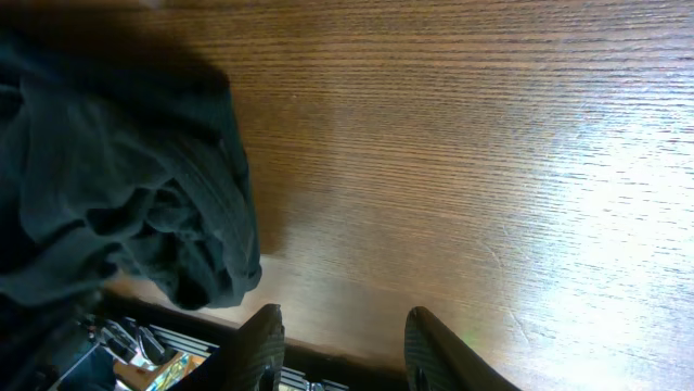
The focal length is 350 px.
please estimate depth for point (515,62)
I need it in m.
0.12 metres
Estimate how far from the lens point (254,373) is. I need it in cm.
7 centimetres
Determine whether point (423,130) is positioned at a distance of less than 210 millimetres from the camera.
yes
